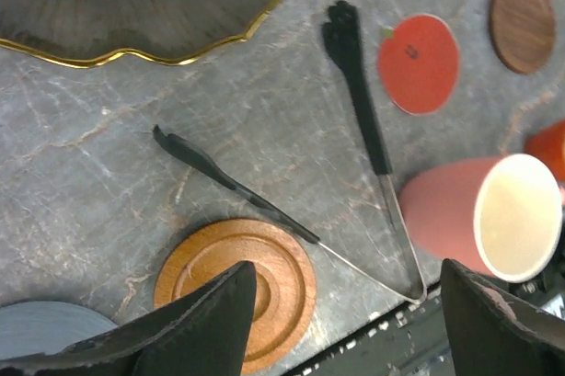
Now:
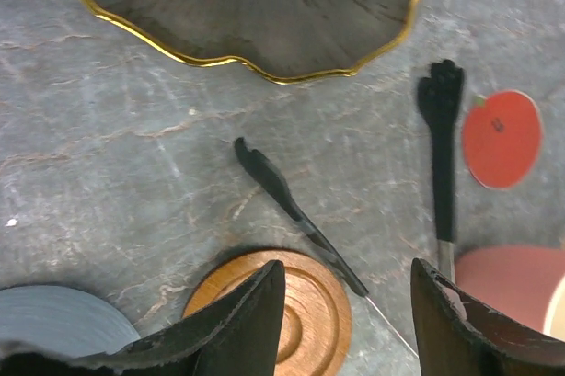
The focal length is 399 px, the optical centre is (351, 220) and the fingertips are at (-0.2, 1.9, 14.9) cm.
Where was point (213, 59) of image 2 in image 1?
[103, 56]
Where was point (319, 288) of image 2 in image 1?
[274, 246]
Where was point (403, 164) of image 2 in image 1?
[326, 112]
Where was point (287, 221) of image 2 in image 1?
[227, 193]
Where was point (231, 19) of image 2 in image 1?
[113, 11]
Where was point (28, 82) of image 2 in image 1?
out of view
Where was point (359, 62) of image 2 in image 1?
[250, 24]
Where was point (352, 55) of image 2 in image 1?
[242, 19]
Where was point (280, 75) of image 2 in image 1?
[175, 57]
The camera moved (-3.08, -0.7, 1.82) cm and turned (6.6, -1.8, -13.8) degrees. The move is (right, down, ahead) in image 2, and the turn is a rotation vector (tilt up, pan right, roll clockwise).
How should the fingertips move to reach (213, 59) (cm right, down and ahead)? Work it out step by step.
Match in image 1: (103, 56)
Lens distortion: small
With the camera's turn undone = (103, 56) rotated by (-6.6, 1.8, 13.8) degrees = (169, 61)
Shift in x = 169 − 213 = -44 px
Pixels from centre = 169 − 351 = -182 px
Depth = (focal length × move right − pixels from centre × move ahead) / shift = (399 × (-3.08) − (-182) × 1.82) / (-44) = (-1228.92 − (-331.24)) / (-44) = -897.68 / (-44) = 20.4 cm
Right of the camera = (x − centre x) × depth / focal length = (213 − 351) × 20.4 / 399 = -7.1 cm
Down from the camera = (y − centre y) × depth / focal length = (59 − 220) × 20.4 / 399 = -8.2 cm
Offset = (right, down, depth) − fingertips = (-7.1, -8.2, 20.4) − (-0.2, 1.9, 14.9) = (-6.9, -10.1, 5.5) cm
Would the fingertips close on that exact spot? no
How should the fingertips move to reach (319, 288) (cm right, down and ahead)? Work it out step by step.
Match in image 1: (274, 246)
Lens distortion: small
With the camera's turn undone = (274, 246) rotated by (-6.6, 1.8, 13.8) degrees = (276, 274)
Shift in x = 276 − 319 = -43 px
Pixels from centre = 276 − 351 = -75 px
Depth = (focal length × move right − pixels from centre × move ahead) / shift = (399 × (-3.08) − (-75) × 1.82) / (-43) = (-1228.92 − (-136.5)) / (-43) = -1092.42 / (-43) = 25.4 cm
Right of the camera = (x − centre x) × depth / focal length = (319 − 351) × 25.4 / 399 = -2.0 cm
Down from the camera = (y − centre y) × depth / focal length = (288 − 220) × 25.4 / 399 = 4.3 cm
Offset = (right, down, depth) − fingertips = (-2.0, 4.3, 25.4) − (-0.2, 1.9, 14.9) = (-1.8, 2.4, 10.5) cm
Would the fingertips close on that exact spot? no
